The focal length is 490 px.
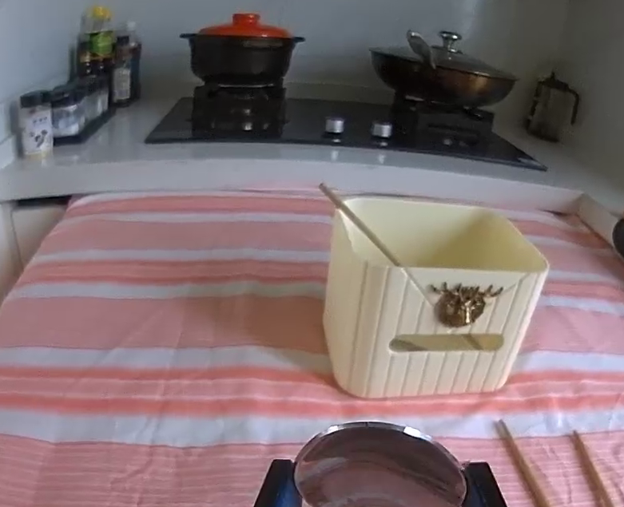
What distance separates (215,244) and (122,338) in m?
0.20

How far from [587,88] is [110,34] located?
1.18 meters

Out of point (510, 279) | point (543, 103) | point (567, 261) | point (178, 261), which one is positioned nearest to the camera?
point (510, 279)

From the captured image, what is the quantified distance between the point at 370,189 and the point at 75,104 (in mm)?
549

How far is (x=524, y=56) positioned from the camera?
48.87 inches

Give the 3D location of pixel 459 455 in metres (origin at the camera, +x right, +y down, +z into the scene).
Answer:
(0.109, 0.149, 0.333)

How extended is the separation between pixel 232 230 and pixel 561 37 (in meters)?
1.16

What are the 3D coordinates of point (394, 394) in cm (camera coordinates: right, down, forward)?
(6.6, 11.3, 38.5)

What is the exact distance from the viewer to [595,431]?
362mm

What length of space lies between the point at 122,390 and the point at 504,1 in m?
1.32

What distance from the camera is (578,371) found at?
1.411ft

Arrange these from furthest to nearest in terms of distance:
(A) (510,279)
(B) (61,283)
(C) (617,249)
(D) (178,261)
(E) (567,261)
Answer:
(C) (617,249)
(E) (567,261)
(D) (178,261)
(B) (61,283)
(A) (510,279)

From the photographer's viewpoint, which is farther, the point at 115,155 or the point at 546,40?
the point at 546,40

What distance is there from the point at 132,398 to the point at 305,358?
0.15m

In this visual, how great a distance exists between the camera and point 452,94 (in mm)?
914

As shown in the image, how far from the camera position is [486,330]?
1.201 ft

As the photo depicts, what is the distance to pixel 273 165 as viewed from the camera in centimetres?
74.7

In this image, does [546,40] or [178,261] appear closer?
[178,261]

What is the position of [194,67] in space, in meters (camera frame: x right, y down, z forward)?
(-0.241, -0.380, 0.930)

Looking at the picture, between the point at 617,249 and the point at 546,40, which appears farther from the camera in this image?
the point at 546,40

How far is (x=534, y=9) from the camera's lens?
3.865ft

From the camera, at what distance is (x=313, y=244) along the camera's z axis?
0.62 metres

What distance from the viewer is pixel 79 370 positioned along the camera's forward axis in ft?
1.27
